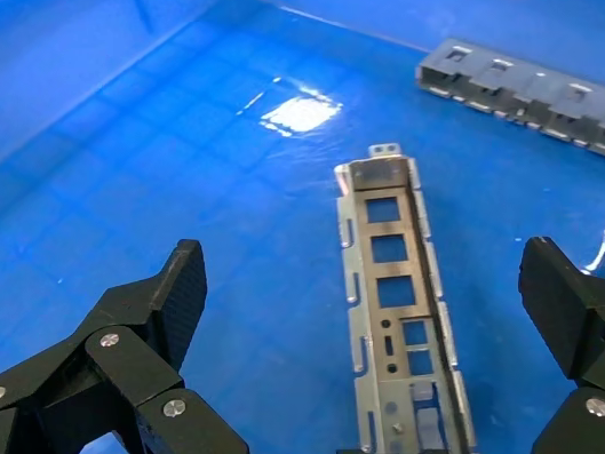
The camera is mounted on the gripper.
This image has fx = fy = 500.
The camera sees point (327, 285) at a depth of 208 mm.
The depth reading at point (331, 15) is 311 mm.
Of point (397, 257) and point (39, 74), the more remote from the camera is point (39, 74).
